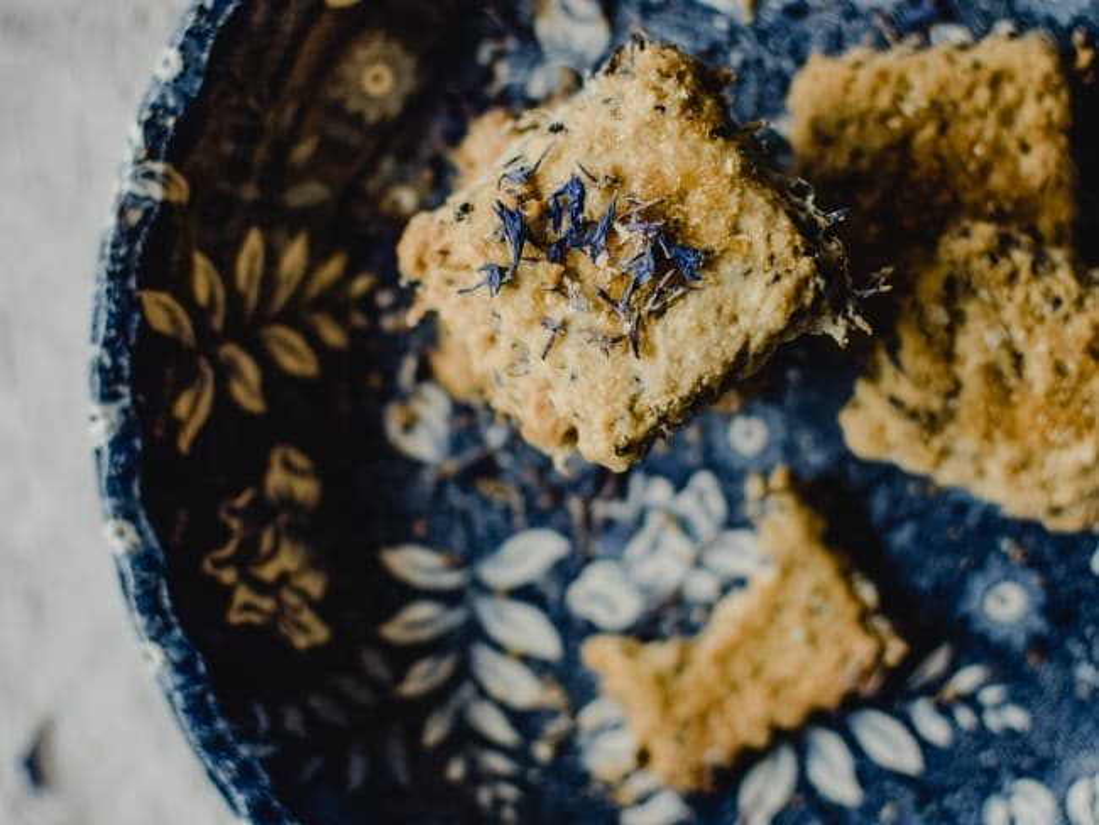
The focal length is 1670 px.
the baked savory square at (621, 262) depth (cm): 21.5
the baked savory square at (621, 262) physical width (cm): 5.3
